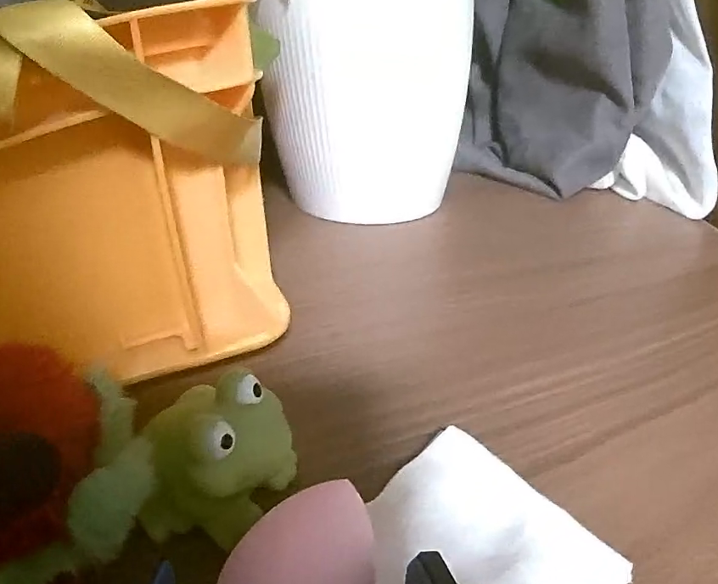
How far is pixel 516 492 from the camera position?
0.500 feet

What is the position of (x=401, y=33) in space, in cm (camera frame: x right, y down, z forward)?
(2.6, -14.1, 25.8)

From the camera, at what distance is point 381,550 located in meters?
0.135

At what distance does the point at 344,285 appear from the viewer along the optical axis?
0.267 metres

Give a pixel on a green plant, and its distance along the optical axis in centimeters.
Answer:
[366, 104], 28.1 centimeters

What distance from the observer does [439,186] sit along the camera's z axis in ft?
1.119

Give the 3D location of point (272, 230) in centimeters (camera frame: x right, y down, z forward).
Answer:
(-5.3, -3.9, 32.3)

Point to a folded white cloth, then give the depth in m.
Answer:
(493, 546), 0.135 m

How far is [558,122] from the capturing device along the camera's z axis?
381 mm

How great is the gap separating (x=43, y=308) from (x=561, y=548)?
7.73 inches

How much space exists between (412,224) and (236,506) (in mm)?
231

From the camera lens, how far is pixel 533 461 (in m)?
0.172

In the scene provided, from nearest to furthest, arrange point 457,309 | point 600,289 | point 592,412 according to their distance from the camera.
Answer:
point 592,412 < point 457,309 < point 600,289

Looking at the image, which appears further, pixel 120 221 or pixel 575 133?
pixel 575 133

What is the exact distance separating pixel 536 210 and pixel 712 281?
0.137 m

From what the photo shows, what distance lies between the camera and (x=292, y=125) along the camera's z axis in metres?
0.303

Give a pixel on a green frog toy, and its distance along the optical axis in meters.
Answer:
(221,452), 0.124 meters

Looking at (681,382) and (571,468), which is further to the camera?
(681,382)

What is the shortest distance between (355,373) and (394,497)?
6.6cm

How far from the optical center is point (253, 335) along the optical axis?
0.673ft
